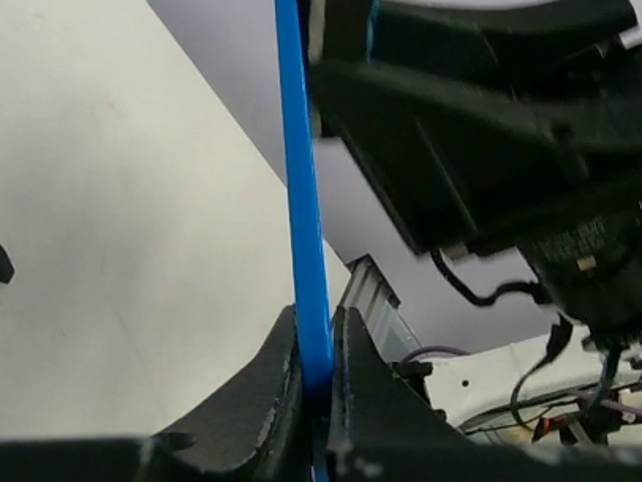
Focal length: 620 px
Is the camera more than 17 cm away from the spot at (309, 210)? No
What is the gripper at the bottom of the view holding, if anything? A long, thin blue strip or stick
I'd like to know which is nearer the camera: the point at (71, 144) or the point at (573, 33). The point at (573, 33)
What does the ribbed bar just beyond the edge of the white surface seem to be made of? Silvery metal, probably aluminum
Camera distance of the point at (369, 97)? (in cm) 18.4 cm
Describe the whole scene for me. A camera looks past dark gripper fingers with a long, narrow blue item between them, and a large pale flat surface fills the left side. Black robotic hardware looms at the upper right against a grey background. Cables and other equipment are visible at the lower right.
